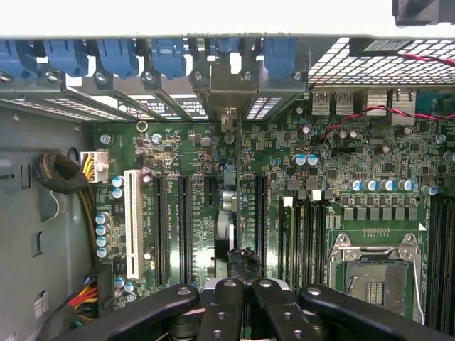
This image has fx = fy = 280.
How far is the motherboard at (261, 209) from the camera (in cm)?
23.0
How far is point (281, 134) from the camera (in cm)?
22.5
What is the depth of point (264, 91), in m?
0.12
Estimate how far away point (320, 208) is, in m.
0.23
